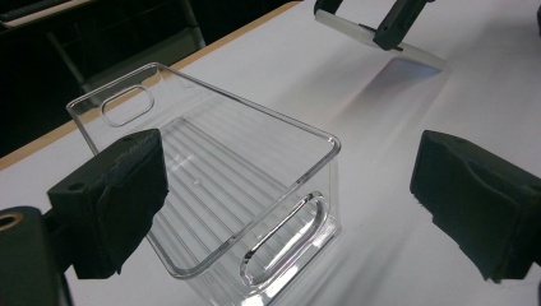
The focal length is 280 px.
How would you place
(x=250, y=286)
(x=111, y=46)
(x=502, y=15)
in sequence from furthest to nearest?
(x=111, y=46) → (x=502, y=15) → (x=250, y=286)

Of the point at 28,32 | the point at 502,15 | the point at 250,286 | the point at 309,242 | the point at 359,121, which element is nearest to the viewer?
the point at 250,286

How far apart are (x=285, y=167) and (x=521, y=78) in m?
0.245

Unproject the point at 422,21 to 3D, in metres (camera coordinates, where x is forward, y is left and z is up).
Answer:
(0.416, -0.231, 0.200)

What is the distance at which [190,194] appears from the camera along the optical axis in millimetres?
243

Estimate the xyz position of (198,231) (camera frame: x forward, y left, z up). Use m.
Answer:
(0.211, 0.055, -0.060)

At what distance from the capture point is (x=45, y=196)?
0.288 metres

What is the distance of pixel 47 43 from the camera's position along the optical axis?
128.1 centimetres

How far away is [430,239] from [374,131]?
0.111m

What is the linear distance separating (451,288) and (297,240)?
85mm

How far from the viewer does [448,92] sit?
274 mm

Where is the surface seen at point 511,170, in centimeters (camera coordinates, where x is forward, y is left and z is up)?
(6.4, -5.6, -0.4)

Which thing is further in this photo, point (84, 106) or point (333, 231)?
point (84, 106)

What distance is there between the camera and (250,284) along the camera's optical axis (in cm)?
13.6

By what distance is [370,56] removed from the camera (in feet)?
1.196

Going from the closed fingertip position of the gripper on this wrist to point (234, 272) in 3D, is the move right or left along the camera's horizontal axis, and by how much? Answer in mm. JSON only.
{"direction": "left", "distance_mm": 26}

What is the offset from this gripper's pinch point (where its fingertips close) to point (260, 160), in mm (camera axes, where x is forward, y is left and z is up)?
(146, 19, -4)

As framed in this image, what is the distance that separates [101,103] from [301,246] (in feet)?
0.815

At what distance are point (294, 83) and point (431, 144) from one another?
0.936ft

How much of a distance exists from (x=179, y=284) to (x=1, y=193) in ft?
0.914

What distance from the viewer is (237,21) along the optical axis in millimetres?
2457

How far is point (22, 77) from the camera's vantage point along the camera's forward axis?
1276 millimetres

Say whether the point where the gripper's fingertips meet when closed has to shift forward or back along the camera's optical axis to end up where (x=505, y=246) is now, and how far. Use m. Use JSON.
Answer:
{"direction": "back", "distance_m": 0.050}

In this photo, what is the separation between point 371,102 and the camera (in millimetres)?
288

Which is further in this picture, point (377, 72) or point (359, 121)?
point (377, 72)

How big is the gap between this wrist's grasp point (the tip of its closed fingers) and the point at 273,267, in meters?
0.071

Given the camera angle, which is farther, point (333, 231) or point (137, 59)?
point (137, 59)
